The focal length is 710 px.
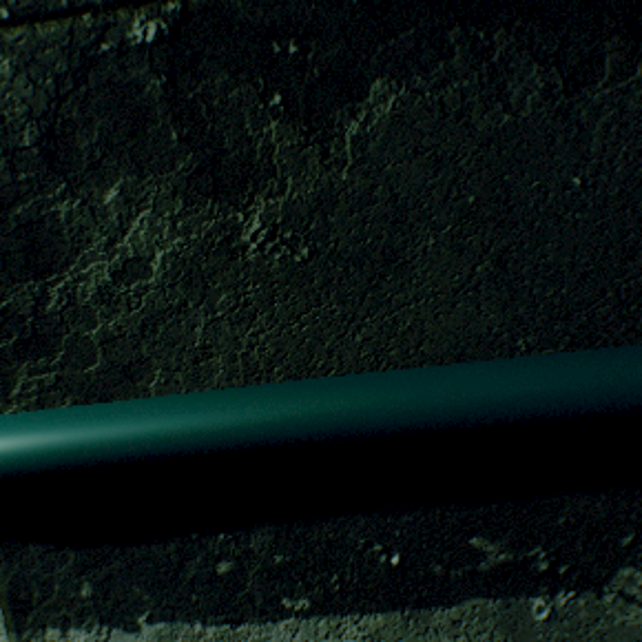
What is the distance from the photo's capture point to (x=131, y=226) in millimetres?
1066

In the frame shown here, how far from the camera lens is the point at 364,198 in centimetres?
106

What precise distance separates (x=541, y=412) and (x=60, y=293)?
0.73 meters

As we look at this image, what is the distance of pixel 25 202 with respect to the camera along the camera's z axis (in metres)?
1.06

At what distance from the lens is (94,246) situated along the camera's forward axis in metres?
1.07

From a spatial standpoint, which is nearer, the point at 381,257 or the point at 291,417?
the point at 291,417

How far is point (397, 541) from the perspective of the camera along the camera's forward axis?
115cm

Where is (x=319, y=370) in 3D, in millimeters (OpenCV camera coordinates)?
(-5, 79, 1111)

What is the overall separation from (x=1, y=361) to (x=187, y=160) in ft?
1.46

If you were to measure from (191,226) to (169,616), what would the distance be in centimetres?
66

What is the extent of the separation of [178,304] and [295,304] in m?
0.18

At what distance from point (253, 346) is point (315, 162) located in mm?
295

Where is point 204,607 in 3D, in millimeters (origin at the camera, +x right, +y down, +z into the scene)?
(-199, 486, 1179)

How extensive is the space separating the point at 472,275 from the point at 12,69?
2.42ft

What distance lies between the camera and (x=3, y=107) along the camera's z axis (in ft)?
3.35

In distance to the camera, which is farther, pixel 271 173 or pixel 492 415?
pixel 271 173

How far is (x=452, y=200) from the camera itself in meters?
1.06

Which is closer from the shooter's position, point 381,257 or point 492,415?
point 492,415

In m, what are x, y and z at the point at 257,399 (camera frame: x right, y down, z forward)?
(-0.09, 0.11, 1.02)

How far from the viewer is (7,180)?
1052 mm

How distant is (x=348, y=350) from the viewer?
3.63ft
